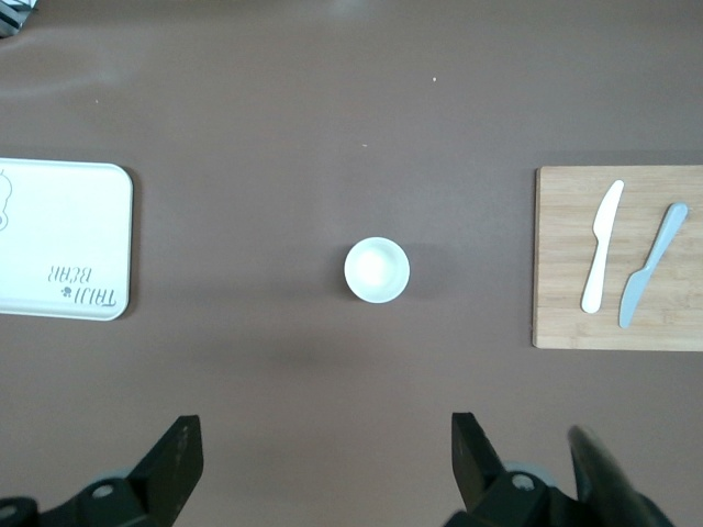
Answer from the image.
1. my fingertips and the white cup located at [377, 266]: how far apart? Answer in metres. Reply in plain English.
The white cup located at [377, 266] sits 0.370 metres from the gripper's fingertips.
